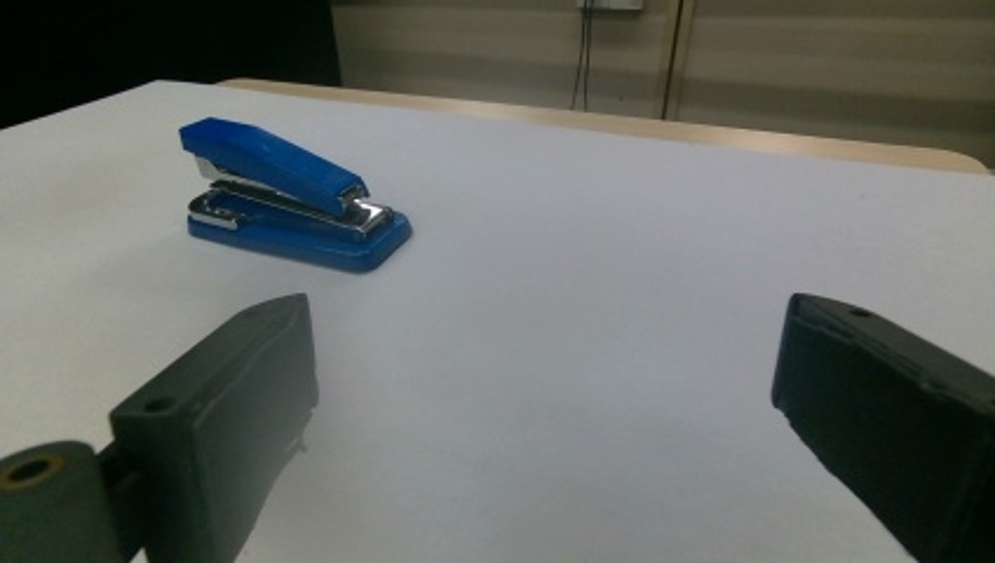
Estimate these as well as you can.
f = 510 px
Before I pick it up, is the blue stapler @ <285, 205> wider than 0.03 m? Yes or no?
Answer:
Yes
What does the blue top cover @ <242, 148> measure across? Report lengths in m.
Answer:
0.026 m
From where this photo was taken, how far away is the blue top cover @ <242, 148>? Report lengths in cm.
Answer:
Somewhere near 26.7 cm.
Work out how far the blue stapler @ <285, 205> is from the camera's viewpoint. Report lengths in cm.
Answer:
27.6 cm from the camera.
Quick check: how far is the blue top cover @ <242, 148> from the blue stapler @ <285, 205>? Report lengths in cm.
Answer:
Looks like 3.5 cm.
